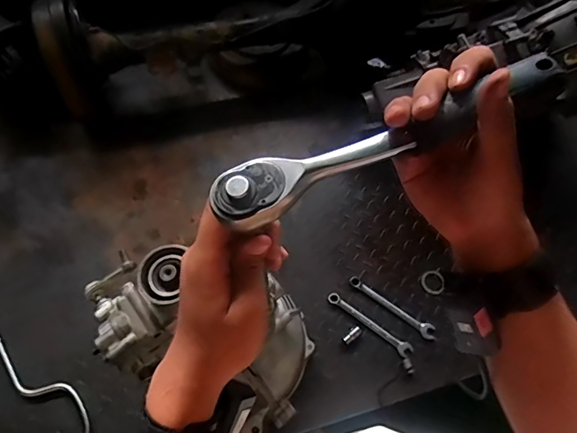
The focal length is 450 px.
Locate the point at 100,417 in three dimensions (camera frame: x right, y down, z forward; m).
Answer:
(-0.323, 0.345, 0.773)

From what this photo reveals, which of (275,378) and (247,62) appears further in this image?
(247,62)

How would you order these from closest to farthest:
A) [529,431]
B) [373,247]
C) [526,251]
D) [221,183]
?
[221,183], [526,251], [529,431], [373,247]

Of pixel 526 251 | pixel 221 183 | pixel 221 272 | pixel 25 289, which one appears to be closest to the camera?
pixel 221 183

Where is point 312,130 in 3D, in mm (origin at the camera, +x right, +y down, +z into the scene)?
(63, -227, 1191)

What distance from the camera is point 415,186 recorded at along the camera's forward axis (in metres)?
0.358

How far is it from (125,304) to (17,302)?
0.475 meters

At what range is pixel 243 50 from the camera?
105.4 cm

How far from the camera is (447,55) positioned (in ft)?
3.093

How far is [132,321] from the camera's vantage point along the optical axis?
1.561 feet

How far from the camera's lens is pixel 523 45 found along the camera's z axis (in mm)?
948

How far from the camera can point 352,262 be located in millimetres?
949

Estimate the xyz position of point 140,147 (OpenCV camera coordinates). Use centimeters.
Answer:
(-32.8, -15.4, 100.0)

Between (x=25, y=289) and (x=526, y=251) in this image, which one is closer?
(x=526, y=251)

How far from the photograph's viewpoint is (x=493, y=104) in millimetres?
280

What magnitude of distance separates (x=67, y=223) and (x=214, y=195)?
76.9cm

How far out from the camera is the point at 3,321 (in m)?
0.808

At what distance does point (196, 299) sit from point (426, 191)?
0.630ft

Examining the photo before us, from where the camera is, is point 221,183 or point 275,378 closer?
point 221,183

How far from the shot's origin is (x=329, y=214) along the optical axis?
0.967 m

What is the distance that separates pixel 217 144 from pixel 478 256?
781 millimetres

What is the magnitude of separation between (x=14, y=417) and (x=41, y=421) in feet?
0.146

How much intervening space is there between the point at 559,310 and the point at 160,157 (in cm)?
83.7
